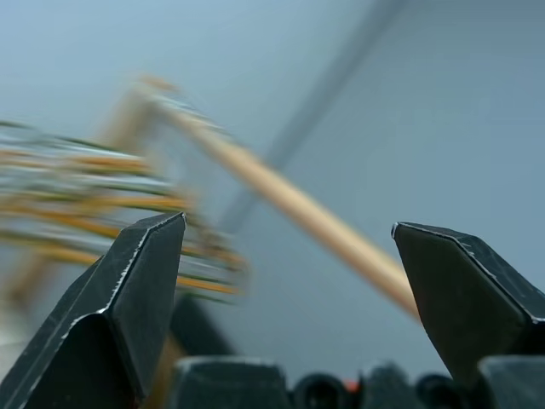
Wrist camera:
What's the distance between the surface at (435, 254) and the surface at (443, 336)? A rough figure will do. 2 centimetres or so.
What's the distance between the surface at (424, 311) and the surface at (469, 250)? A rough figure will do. 2 centimetres or so.
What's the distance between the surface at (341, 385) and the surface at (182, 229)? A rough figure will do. 6 centimetres or so.
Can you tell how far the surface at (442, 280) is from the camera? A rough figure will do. The camera is 8 centimetres from the surface at (442, 280).
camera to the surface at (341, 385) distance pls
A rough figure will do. Close to 6 centimetres.
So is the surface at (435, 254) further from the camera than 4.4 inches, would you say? no
